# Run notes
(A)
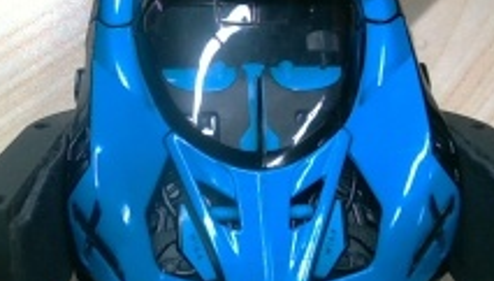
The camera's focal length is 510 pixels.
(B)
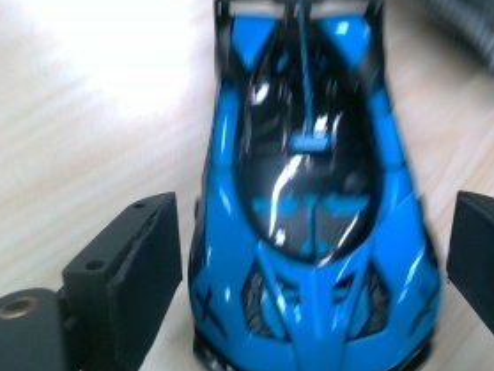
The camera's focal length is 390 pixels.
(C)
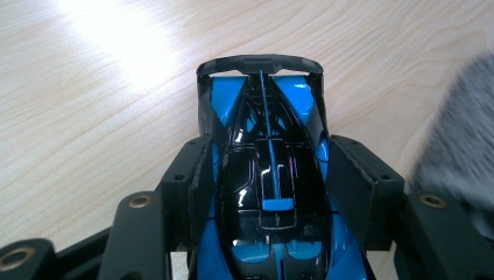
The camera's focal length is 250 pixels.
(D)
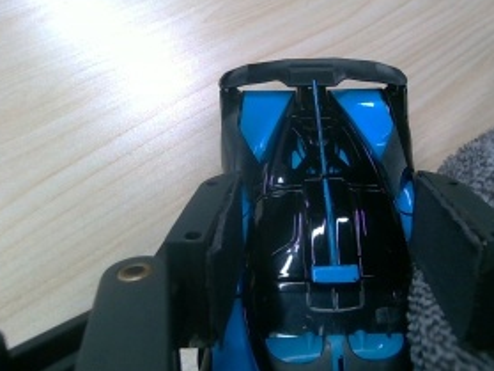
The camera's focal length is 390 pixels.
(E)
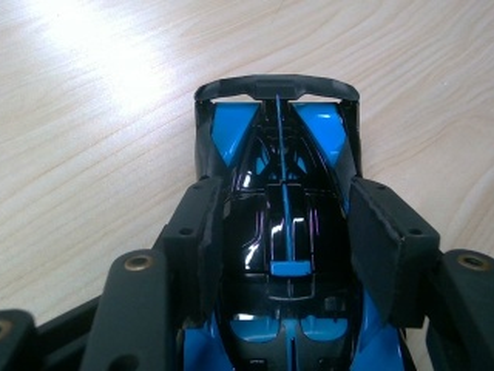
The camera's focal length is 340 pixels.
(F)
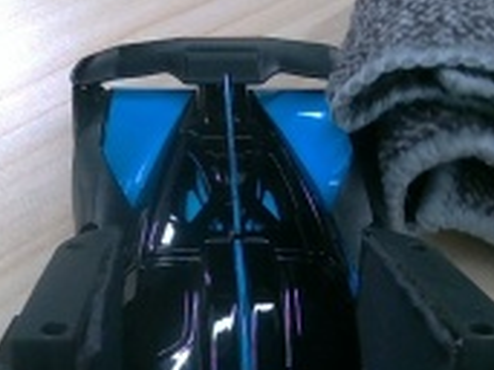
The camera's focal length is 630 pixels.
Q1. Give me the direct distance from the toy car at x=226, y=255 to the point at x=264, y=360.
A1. 1.7 centimeters

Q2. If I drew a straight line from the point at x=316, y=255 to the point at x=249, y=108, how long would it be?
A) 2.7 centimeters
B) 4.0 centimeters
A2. B)

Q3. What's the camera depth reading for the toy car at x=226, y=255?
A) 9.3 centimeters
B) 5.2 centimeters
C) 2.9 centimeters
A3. A)

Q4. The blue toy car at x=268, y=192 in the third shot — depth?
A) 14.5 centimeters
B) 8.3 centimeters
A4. B)

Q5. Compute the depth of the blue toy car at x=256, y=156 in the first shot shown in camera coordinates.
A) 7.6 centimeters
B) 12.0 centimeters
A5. A)

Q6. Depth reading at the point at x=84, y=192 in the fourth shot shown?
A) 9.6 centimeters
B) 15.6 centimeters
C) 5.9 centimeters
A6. B)

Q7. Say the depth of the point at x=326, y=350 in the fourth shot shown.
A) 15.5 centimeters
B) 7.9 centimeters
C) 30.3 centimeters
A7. B)

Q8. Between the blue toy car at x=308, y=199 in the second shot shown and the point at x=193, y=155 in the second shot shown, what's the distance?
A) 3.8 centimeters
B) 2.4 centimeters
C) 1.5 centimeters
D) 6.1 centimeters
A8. D)

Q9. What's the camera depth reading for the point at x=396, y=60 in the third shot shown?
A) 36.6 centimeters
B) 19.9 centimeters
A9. B)

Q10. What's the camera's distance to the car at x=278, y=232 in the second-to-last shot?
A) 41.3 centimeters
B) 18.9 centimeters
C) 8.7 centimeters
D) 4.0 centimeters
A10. C)

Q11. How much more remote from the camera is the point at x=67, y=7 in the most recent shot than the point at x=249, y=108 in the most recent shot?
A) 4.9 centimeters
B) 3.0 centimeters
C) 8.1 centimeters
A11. C)

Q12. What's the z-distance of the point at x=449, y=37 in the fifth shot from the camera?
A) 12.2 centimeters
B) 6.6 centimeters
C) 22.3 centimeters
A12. C)

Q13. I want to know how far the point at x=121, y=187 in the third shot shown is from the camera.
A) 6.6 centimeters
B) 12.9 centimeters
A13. B)

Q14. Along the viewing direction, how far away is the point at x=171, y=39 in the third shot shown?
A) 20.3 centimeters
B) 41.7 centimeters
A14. A)

